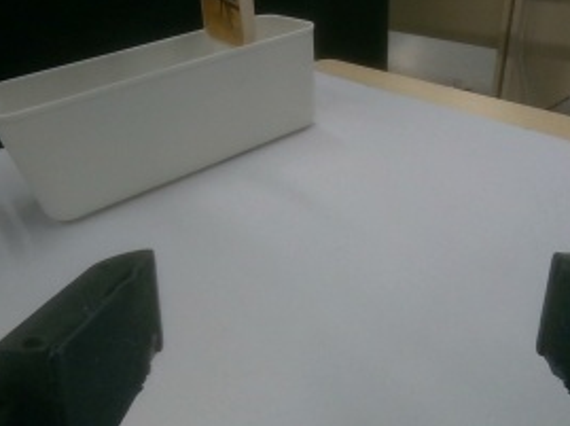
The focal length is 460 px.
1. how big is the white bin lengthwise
roughly 253 millimeters
